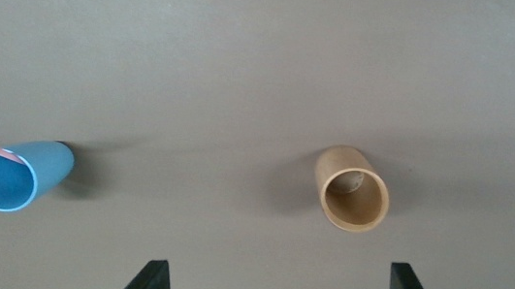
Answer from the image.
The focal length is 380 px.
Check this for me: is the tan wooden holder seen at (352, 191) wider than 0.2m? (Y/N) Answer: N
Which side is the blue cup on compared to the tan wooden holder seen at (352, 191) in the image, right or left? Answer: left
